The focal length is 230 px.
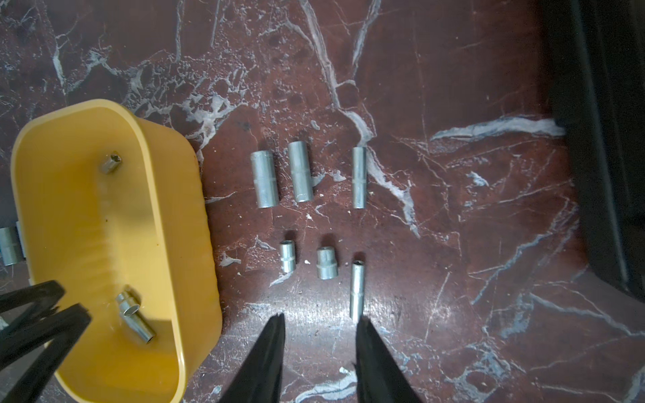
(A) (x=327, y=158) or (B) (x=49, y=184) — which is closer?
(A) (x=327, y=158)

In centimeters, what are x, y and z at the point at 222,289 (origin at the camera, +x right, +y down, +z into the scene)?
(-10.1, 9.0, 24.0)

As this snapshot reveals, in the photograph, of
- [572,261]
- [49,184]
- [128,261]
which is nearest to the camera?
[572,261]

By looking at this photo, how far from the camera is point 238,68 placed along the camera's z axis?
0.214m

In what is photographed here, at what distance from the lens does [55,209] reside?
8.86 inches

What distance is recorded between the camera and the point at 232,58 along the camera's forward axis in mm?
214

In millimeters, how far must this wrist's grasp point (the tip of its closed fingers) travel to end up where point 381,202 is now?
121

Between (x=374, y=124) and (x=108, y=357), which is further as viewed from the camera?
(x=108, y=357)

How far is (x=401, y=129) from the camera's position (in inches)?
7.22

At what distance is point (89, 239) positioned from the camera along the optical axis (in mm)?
248

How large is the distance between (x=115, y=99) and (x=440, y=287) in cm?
37.6

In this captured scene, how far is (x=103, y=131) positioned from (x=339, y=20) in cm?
24.2

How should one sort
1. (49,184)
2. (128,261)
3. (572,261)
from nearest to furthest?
(572,261)
(49,184)
(128,261)

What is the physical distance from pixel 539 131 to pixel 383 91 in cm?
11.3

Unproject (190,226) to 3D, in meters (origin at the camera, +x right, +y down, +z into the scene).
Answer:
(-0.114, 0.023, 0.203)

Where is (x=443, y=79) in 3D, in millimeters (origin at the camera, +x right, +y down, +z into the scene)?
(97, -85, 173)

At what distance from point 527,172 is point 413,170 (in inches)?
3.07

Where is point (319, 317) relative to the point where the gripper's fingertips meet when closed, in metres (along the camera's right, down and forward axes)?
(0.001, 0.055, 0.120)

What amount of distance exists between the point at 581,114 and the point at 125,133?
1.220 feet

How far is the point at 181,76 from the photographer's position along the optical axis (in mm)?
230

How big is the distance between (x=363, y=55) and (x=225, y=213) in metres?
0.186

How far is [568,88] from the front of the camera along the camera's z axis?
0.457ft

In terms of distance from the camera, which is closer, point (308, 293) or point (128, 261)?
point (308, 293)

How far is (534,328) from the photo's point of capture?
0.172 m

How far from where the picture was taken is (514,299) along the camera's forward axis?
0.174 metres

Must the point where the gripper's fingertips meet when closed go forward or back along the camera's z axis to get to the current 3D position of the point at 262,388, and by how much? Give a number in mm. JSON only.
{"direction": "back", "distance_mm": 32}

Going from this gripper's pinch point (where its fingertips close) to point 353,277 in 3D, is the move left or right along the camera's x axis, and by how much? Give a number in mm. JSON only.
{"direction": "right", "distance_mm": 30}
